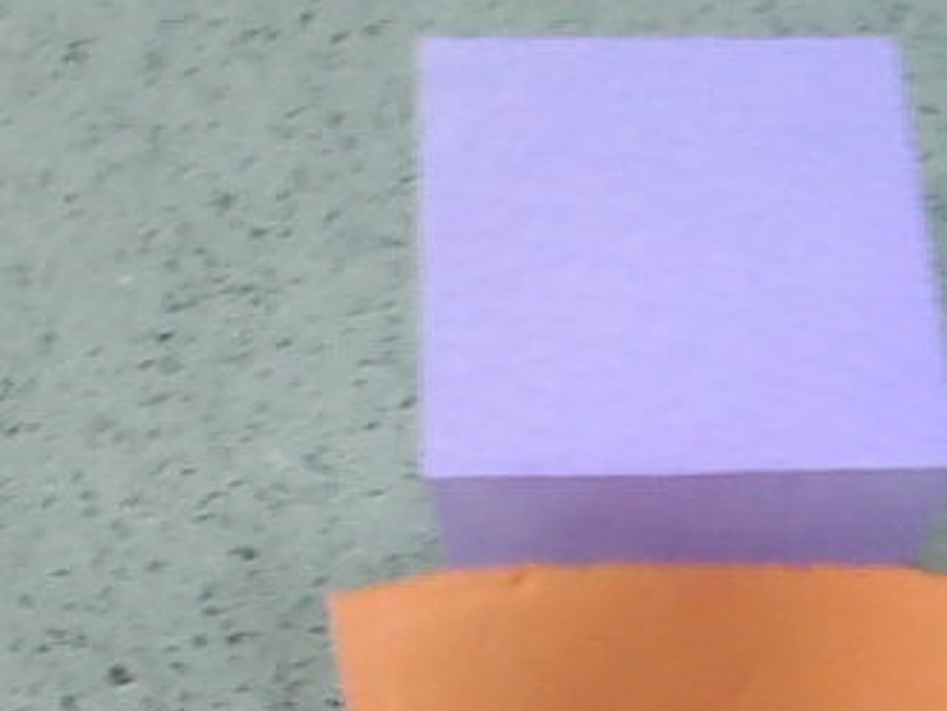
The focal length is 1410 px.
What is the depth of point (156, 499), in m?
0.215
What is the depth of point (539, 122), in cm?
17.3
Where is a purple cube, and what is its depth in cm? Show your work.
Location: (689, 343)
Edge pixels: (424, 300), (939, 300)
Size in the image = 939 − 424 = 515 px
Real size ≈ 6.0 cm
Depth = focal length × real size / size in the image = 1410 × 6.0 / 515 = 16.4 cm
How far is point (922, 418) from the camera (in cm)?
15.8
